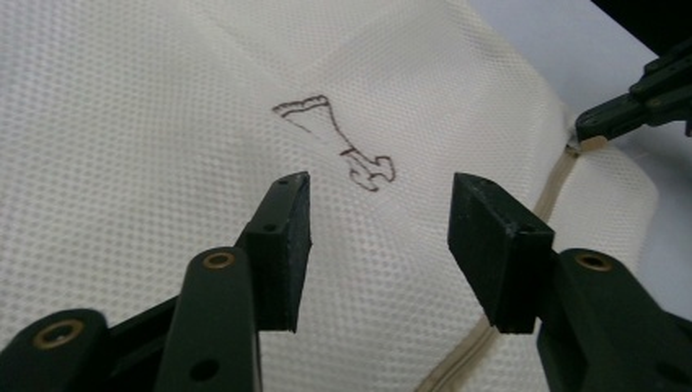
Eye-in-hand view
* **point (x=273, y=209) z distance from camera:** 8.9 cm.
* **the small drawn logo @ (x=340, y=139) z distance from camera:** 22.0 cm.
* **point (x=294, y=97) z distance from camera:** 22.3 cm.
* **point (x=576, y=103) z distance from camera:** 31.5 cm.
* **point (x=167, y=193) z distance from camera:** 17.5 cm.
